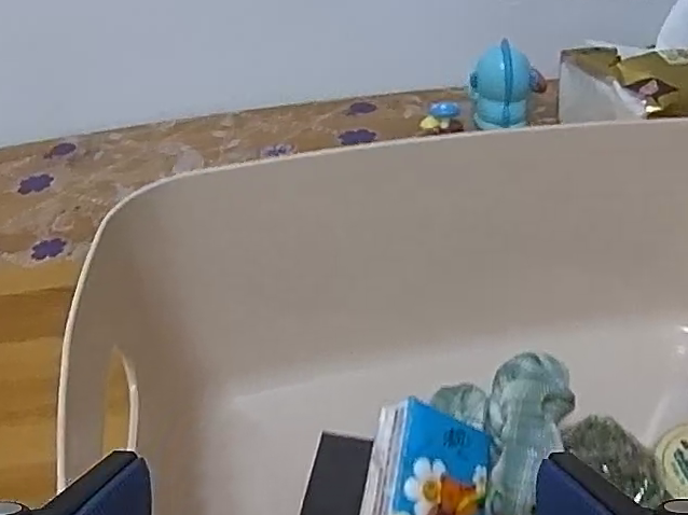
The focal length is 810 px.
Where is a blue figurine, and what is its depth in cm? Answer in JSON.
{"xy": [505, 85], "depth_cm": 57.9}
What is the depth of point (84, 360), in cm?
24.5
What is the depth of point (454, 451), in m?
0.276
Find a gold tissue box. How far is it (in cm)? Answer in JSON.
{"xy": [666, 80], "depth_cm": 52.3}
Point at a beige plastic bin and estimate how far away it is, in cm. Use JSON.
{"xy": [564, 150], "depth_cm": 34.3}
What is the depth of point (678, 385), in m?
0.367
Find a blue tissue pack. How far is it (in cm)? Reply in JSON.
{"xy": [429, 495], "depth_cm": 26.3}
